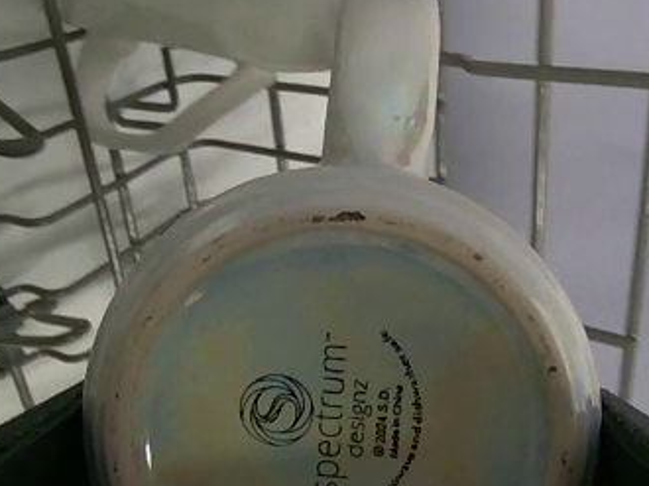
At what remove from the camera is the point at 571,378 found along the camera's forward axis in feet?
0.353

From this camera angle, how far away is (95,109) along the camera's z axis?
28.5 centimetres

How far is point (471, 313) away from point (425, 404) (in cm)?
1.5

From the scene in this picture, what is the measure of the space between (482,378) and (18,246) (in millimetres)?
277

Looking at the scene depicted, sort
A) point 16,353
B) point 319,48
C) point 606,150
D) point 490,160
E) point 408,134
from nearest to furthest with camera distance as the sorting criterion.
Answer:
point 408,134 → point 319,48 → point 16,353 → point 606,150 → point 490,160

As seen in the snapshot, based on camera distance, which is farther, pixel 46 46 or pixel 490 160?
pixel 490 160

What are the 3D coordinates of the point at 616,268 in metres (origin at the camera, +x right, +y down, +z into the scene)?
(0.244, 0.021, 0.626)

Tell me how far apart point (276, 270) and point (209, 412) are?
23mm

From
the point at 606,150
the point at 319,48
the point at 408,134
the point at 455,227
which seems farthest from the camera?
the point at 606,150

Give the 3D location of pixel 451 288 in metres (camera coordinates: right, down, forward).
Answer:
(0.018, 0.006, 0.108)

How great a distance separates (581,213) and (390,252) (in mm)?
555

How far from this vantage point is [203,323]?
11.0cm

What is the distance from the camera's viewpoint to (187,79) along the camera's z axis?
1.218ft

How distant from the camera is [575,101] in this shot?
58.4 cm

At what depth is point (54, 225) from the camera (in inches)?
13.81

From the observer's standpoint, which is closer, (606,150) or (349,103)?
(349,103)

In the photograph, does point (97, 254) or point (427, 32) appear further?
point (97, 254)

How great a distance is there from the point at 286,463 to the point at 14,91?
262 mm

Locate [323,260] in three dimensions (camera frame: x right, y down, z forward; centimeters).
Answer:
(0.0, 0.3, 10.8)

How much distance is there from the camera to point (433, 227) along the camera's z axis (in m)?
0.105

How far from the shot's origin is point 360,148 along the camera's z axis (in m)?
0.134

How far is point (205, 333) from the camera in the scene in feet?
0.360

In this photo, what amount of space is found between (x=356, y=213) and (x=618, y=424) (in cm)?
5.5
